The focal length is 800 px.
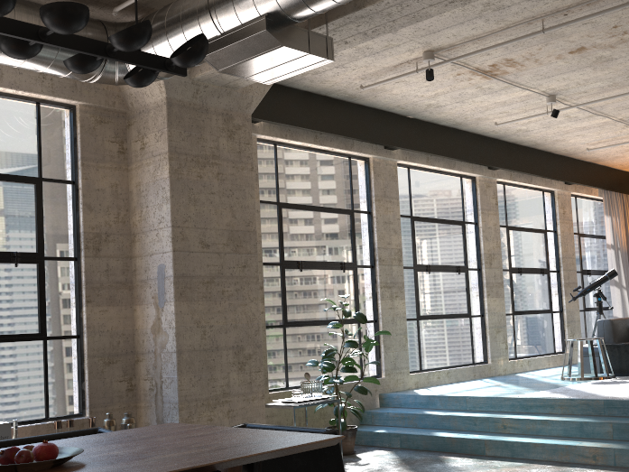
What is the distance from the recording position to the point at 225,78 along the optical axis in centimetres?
668

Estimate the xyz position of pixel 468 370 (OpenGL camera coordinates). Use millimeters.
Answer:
(1982, -1728, -10197)

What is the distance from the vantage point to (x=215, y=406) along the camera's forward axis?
6.51 meters

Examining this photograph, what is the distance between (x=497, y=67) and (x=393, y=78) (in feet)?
3.40

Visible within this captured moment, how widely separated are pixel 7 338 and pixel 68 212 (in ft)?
3.69

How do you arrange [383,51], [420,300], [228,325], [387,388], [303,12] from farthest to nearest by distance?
[420,300] → [387,388] → [383,51] → [228,325] → [303,12]

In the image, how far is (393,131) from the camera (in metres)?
9.27

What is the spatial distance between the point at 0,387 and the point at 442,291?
227 inches

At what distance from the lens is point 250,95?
7.10 m

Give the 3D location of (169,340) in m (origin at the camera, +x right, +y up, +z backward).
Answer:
(-1.16, -0.84, -6.37)

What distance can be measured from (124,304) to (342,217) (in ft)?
9.87

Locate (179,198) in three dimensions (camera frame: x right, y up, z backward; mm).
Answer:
(-1093, 297, -6496)

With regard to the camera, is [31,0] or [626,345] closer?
[31,0]

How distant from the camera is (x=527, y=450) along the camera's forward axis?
681 centimetres

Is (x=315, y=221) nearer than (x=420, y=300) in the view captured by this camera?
Yes

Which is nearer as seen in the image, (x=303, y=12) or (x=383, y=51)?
(x=303, y=12)

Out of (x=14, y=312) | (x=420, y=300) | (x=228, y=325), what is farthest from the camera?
(x=420, y=300)

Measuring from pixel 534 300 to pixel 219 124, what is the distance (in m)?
6.62

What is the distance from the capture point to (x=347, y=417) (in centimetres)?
847

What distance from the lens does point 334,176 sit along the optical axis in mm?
8864

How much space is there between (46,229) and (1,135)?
30.8 inches

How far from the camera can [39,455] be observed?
3.09m

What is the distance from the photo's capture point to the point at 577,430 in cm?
688
